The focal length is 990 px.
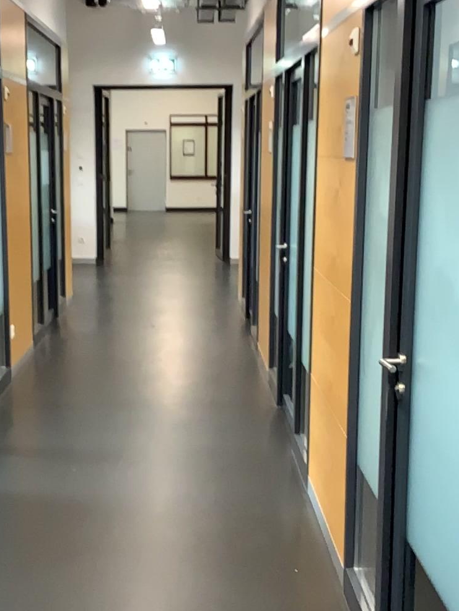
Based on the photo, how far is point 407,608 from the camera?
298 centimetres

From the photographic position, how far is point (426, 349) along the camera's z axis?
105 inches

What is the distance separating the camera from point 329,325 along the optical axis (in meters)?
3.99

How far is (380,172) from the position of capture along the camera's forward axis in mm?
3279

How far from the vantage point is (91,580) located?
3.64 metres

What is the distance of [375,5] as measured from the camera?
3.27m

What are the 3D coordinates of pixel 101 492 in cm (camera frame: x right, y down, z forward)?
(-59, 87, 454)

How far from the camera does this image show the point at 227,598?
3524 millimetres

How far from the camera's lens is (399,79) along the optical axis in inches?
126

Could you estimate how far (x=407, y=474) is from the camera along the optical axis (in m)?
2.82
